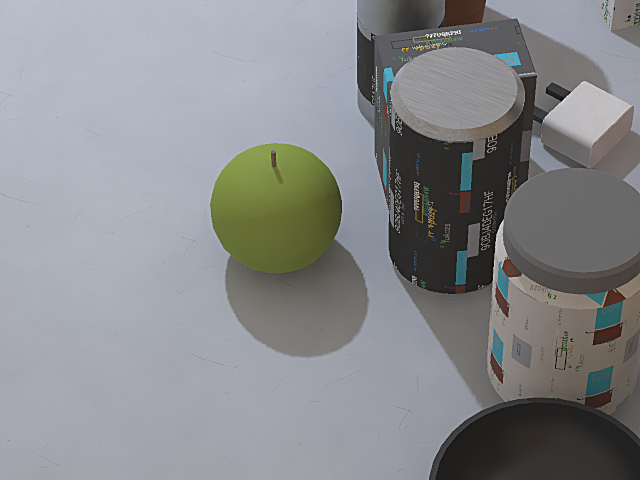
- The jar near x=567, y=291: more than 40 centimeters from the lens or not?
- yep
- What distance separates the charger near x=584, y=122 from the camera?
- about 107.0 centimeters
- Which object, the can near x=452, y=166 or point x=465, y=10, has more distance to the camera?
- point x=465, y=10
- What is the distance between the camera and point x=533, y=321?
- about 90.1 centimeters
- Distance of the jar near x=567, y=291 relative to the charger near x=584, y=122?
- about 21.2 centimeters
